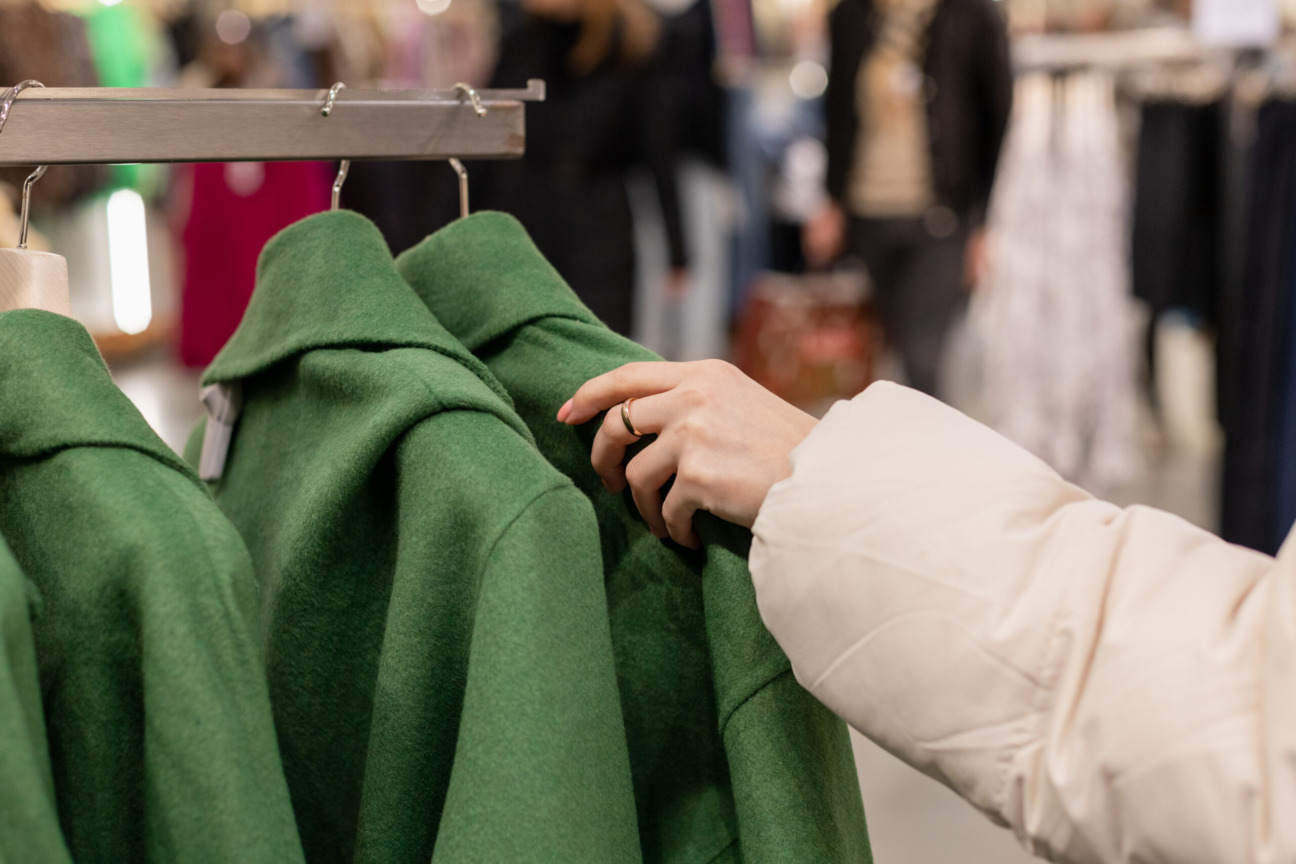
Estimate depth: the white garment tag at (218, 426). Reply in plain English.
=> Estimated at 122.7 cm.
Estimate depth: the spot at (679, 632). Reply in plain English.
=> Estimated at 114.9 cm.
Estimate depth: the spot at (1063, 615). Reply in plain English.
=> Estimated at 104.1 cm.
